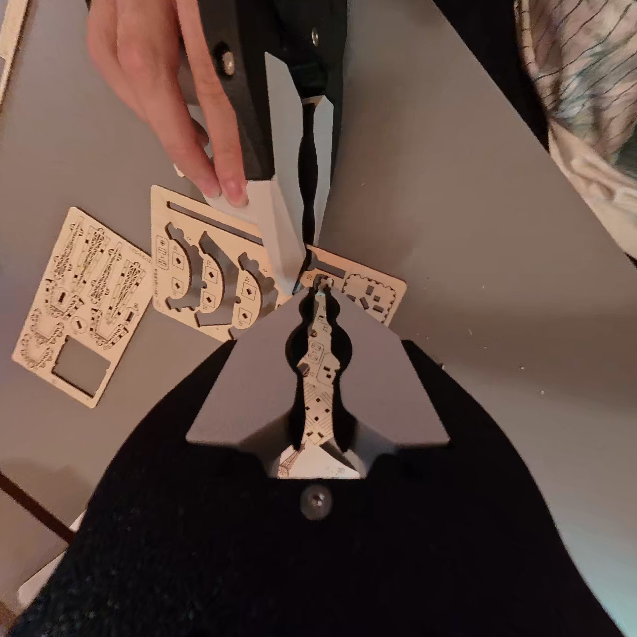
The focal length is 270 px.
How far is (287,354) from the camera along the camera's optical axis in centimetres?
9.0

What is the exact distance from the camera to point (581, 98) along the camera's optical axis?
0.203m

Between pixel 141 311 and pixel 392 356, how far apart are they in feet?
0.768

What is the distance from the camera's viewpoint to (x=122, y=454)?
0.062 metres

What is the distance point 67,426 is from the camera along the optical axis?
0.892ft

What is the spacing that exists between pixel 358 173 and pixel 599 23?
18.2cm

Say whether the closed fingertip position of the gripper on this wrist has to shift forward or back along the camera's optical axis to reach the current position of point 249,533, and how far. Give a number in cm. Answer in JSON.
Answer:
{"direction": "back", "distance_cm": 10.7}

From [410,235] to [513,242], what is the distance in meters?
0.076

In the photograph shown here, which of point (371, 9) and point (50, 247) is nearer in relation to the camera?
point (371, 9)

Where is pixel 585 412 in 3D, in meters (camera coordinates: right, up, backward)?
(0.224, -0.079, -0.225)

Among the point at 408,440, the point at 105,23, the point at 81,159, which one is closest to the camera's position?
the point at 408,440

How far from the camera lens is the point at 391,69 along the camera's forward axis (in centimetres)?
18.5

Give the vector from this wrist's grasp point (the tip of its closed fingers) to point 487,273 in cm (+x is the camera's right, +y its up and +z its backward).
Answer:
(13.2, 2.0, -5.6)

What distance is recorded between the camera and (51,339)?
24.9 centimetres

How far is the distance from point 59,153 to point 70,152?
1.0cm

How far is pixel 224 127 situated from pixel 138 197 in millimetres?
152

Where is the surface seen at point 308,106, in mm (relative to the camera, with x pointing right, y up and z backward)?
(-5, 103, -129)

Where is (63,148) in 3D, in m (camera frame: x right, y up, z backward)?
(-0.204, 0.136, -0.213)

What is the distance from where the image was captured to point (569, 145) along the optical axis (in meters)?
0.225

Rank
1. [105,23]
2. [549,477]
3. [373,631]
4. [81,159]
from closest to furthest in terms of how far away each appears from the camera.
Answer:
1. [373,631]
2. [105,23]
3. [81,159]
4. [549,477]

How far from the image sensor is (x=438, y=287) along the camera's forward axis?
214 mm

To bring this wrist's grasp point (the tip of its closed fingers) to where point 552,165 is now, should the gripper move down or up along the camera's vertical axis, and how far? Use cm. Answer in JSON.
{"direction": "up", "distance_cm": 9.4}

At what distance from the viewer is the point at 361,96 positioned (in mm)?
190

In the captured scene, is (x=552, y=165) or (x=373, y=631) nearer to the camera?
(x=373, y=631)

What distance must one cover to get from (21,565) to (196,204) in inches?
19.36

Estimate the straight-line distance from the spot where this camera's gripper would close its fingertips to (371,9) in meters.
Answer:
0.197

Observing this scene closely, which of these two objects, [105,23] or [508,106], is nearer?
[105,23]
